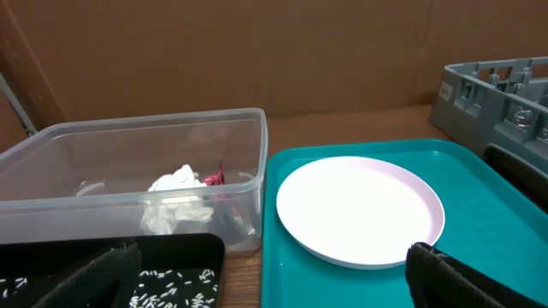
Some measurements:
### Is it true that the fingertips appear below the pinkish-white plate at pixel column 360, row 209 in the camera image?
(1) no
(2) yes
(2)

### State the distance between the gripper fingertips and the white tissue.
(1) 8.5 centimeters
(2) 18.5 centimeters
(2)

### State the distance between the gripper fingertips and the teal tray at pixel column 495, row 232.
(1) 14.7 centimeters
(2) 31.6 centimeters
(2)

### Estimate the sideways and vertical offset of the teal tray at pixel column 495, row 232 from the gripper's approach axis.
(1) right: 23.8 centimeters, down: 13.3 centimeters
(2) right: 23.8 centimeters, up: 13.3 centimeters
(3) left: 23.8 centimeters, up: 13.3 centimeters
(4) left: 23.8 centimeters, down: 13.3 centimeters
(1)

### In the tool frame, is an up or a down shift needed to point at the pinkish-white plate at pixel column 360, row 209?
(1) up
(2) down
(2)

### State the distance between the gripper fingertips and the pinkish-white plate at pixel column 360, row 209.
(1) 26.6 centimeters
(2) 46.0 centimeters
(1)

